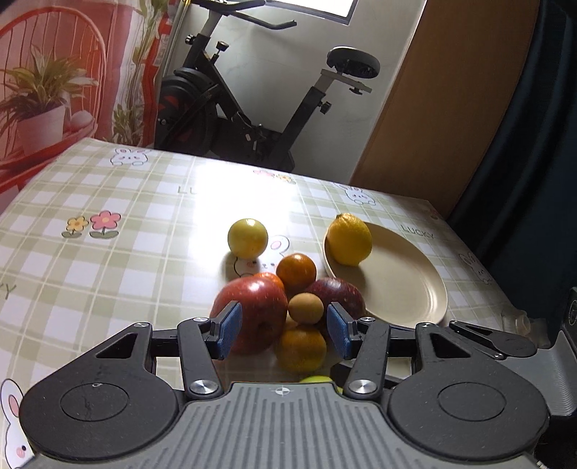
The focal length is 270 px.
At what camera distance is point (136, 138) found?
0.906m

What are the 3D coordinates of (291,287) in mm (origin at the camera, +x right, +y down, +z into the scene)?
(9, 45, 269)

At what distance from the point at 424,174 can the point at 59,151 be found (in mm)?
933

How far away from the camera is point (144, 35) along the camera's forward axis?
609 mm

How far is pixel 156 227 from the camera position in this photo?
0.302 metres

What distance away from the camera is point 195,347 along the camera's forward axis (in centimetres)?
8.2

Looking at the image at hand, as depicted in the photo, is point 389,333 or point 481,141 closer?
point 389,333

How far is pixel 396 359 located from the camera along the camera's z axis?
24.9cm

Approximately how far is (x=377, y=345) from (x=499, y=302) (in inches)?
20.34

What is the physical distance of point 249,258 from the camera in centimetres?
29.5

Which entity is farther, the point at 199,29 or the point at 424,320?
the point at 199,29

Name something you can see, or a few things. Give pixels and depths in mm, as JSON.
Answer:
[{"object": "red apple", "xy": [252, 310], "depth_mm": 190}, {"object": "beige plate", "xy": [407, 284], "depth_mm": 348}, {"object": "orange", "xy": [301, 348], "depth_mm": 200}, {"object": "lemon", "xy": [348, 239], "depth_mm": 322}]

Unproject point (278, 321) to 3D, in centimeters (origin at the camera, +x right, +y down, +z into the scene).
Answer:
(-0.3, 6.1, 20.5)

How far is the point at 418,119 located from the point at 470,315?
0.498 meters

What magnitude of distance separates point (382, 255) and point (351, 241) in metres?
0.095

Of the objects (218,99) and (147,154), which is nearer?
(147,154)

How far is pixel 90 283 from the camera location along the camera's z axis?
214 millimetres

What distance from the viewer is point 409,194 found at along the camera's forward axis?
698mm
